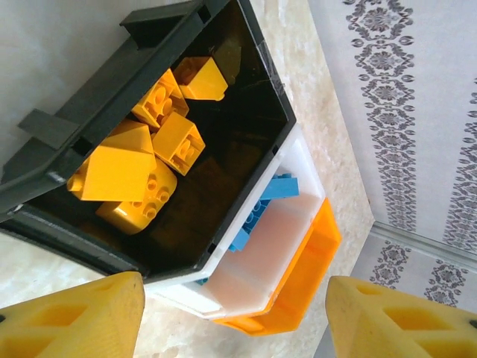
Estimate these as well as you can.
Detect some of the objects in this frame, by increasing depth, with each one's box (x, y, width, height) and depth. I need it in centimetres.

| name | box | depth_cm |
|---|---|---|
| yellow toy block | [67, 145, 84, 56] | 16.5 |
| yellow toy block | [101, 119, 55, 52] | 18.2 |
| yellow toy block | [132, 69, 57, 62] | 20.0 |
| yellow toy block | [152, 113, 53, 62] | 20.0 |
| yellow toy block | [174, 57, 54, 44] | 21.2 |
| yellow toy block | [96, 159, 81, 76] | 21.4 |
| black plastic bin | [0, 0, 296, 282] | 24.8 |
| blue toy block | [261, 173, 39, 27] | 29.6 |
| white plastic bin | [146, 125, 179, 193] | 30.5 |
| blue toy block | [229, 227, 21, 25] | 30.7 |
| blue toy block | [242, 199, 29, 34] | 33.2 |
| orange plastic bin | [214, 199, 127, 137] | 39.4 |

